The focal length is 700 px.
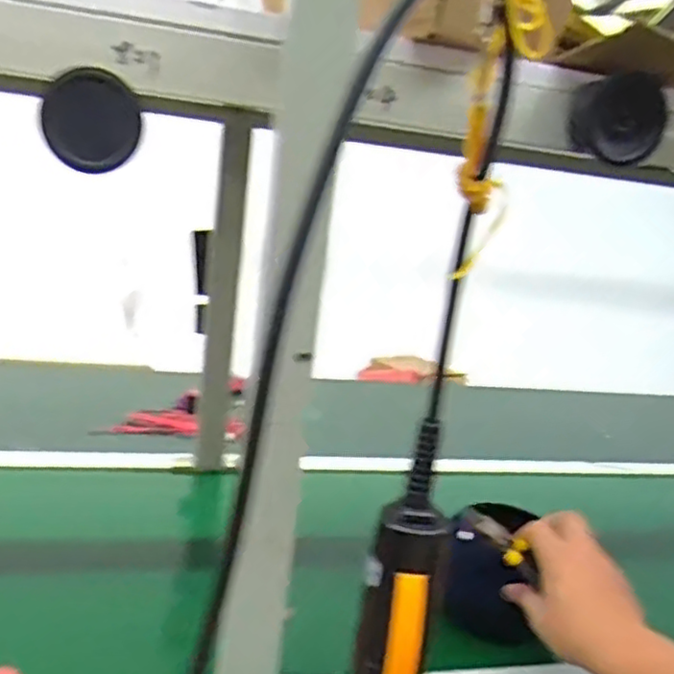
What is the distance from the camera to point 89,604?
67.6 centimetres

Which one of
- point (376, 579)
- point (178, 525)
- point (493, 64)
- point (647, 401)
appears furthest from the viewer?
point (647, 401)

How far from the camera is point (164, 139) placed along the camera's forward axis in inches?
80.67

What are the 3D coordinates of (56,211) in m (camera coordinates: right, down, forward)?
(-0.951, -0.424, 2.376)

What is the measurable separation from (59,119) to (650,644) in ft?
1.788

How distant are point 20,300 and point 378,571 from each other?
98.70 inches

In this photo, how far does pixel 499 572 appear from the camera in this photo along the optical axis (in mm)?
644

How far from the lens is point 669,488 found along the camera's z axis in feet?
3.939

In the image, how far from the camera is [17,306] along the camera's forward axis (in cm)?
251.8

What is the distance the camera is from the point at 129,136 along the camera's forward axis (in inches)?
17.39

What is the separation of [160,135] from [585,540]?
172.6 cm

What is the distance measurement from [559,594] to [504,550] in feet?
0.195

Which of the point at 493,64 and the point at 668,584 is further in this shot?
the point at 668,584

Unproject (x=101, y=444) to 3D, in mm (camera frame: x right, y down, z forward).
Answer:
(-365, 166, 1086)

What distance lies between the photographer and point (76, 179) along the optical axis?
230.9 cm

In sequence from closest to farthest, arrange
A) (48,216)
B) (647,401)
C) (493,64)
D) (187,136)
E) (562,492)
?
(493,64), (562,492), (647,401), (187,136), (48,216)

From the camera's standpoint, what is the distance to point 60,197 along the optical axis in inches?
92.54

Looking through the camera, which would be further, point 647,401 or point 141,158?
point 141,158

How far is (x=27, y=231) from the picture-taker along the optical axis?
241.6 cm

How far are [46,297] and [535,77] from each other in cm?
229.4

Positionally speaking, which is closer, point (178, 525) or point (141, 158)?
point (178, 525)

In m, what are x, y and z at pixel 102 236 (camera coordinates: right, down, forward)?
(-0.806, -0.344, 2.409)

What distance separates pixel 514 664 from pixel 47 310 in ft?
7.443
